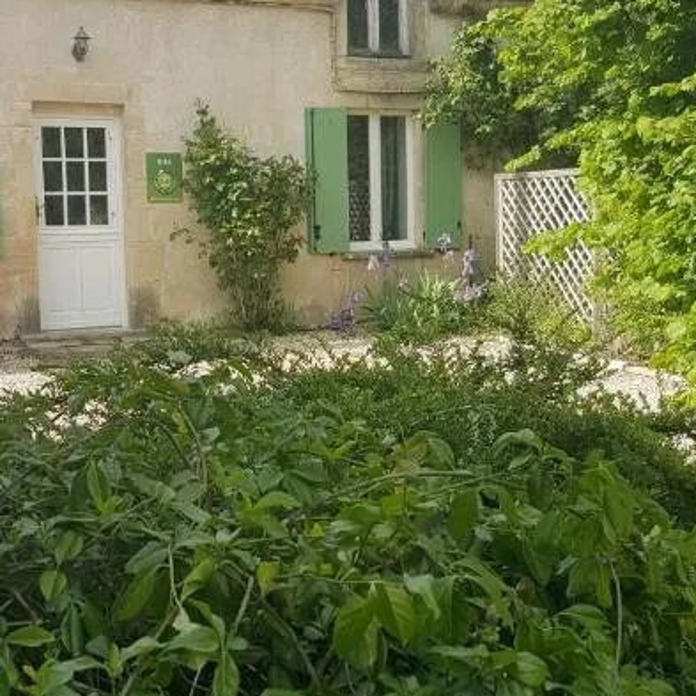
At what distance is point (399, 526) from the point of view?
5.45 feet

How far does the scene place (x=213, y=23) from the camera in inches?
548

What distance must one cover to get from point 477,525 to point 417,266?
13.4 m

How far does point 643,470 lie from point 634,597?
1272 millimetres

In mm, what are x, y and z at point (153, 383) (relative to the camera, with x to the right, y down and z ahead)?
(-301, 55, 2046)

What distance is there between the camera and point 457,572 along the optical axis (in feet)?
5.21

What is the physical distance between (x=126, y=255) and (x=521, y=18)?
810 centimetres

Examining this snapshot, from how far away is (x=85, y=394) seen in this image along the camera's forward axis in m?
2.55

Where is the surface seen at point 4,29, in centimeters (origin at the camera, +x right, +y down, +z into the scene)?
(-337, -312, 1297)

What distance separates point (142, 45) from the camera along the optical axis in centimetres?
1362

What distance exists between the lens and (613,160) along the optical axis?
17.8 ft

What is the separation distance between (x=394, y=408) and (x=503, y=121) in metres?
11.8

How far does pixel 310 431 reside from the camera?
2.09 metres

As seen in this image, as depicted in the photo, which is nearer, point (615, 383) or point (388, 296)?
point (615, 383)

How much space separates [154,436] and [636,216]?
3194 millimetres

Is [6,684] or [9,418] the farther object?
[9,418]

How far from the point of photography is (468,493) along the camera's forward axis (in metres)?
1.67

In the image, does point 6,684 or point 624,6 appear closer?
point 6,684

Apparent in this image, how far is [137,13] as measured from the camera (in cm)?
1356

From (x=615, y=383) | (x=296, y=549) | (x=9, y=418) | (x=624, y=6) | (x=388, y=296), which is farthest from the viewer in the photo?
(x=388, y=296)

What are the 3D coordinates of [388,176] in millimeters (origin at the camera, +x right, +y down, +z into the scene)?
(467, -1966, 15117)

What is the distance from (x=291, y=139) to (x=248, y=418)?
39.6ft

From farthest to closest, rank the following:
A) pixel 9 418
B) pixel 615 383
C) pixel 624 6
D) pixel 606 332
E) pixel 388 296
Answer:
pixel 388 296, pixel 606 332, pixel 615 383, pixel 624 6, pixel 9 418
